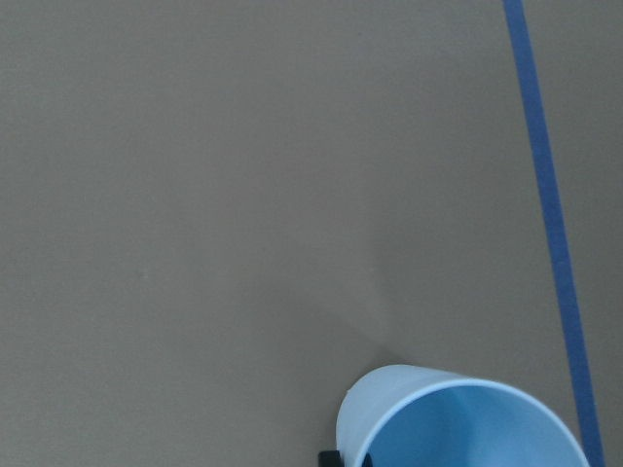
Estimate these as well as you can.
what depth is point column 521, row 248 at 0.223 meters
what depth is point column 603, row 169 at 0.228 meters
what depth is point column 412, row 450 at 0.213 meters
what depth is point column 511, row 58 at 0.226 meters
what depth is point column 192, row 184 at 0.209 meters
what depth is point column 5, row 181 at 0.201 meters
